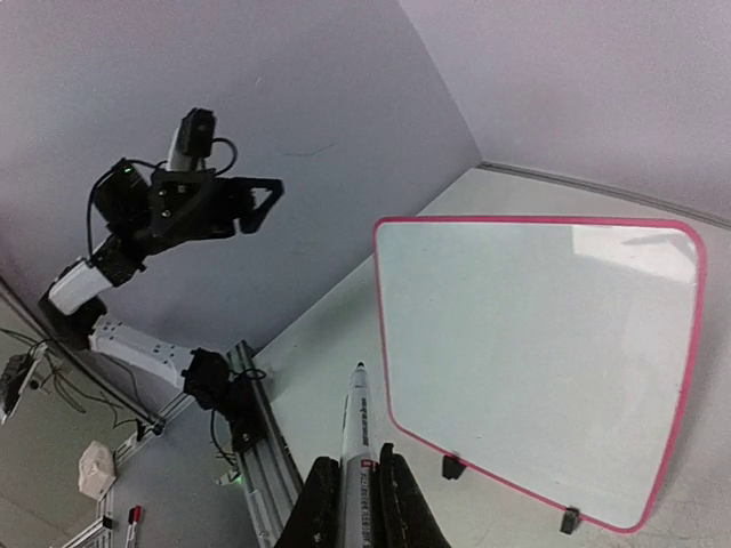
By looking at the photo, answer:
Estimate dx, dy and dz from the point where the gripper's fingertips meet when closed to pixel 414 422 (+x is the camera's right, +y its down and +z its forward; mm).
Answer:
(69, 134, 371)

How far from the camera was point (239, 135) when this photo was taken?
72.3 cm

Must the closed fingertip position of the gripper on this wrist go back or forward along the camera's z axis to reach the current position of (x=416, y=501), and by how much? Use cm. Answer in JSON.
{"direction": "back", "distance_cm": 2.4}

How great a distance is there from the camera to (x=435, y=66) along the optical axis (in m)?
0.838

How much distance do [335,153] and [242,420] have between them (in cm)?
57.4

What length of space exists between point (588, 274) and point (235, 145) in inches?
26.53

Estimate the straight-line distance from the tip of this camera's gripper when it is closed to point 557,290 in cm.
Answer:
24.9

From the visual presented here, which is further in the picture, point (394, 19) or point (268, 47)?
point (394, 19)

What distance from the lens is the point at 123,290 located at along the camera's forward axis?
0.713 meters

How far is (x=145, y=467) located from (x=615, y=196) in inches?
44.32

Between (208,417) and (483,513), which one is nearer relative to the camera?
(483,513)

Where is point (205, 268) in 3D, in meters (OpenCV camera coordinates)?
(-0.316, -0.012, 0.780)

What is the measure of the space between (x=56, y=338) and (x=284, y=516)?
0.607m

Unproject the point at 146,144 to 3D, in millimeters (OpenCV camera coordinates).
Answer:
(-402, -249, 653)

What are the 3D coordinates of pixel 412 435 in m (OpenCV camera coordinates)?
(0.072, 0.208, 0.476)

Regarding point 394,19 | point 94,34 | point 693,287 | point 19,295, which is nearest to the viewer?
point 693,287

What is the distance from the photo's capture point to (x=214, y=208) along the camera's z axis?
0.406 m

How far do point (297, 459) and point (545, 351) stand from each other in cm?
43.7

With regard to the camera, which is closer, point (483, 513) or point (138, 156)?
point (483, 513)

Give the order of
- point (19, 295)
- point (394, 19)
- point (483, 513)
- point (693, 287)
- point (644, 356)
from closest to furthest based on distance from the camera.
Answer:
point (693, 287)
point (644, 356)
point (483, 513)
point (19, 295)
point (394, 19)

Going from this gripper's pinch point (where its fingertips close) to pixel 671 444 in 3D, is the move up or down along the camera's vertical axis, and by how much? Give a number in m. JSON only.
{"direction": "down", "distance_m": 0.078}

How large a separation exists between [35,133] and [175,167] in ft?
1.580

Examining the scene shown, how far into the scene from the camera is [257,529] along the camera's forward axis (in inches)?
19.17

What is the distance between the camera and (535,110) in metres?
0.671

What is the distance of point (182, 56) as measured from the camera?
2.042 feet

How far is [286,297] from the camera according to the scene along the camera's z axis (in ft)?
2.882

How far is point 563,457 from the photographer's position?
298 mm
